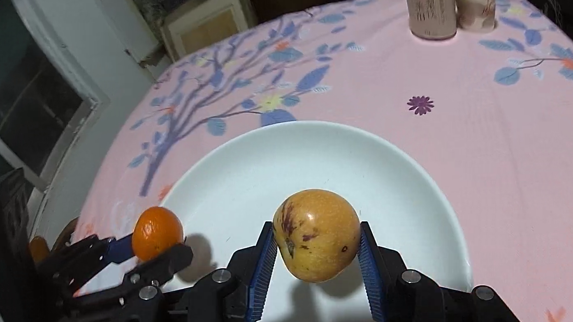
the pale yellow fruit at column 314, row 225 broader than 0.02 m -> yes
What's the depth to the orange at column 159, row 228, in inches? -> 5.8 in
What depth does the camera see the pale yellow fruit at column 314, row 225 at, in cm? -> 10.6 cm
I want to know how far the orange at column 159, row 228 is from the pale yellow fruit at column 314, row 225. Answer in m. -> 0.117 m
